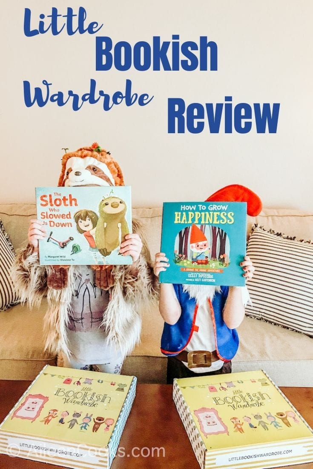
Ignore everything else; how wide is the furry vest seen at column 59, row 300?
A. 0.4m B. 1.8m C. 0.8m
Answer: A.
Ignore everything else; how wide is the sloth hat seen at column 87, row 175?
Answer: 0.2m
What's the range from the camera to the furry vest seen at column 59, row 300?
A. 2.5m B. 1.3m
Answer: B.
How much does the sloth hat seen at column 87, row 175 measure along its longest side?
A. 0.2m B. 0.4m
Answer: B.
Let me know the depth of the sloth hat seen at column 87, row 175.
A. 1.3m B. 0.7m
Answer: A.
